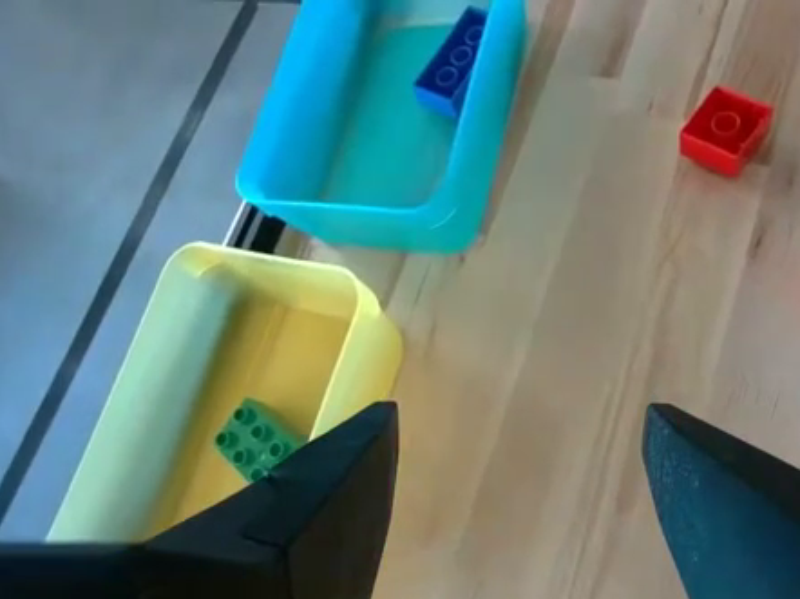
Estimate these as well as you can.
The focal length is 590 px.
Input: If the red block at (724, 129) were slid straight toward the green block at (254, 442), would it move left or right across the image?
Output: left
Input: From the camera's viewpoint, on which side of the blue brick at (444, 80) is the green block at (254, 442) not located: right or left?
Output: right
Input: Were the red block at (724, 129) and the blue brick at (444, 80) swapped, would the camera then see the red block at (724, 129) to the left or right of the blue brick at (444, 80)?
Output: left
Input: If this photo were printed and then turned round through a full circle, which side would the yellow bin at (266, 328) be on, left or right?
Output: left
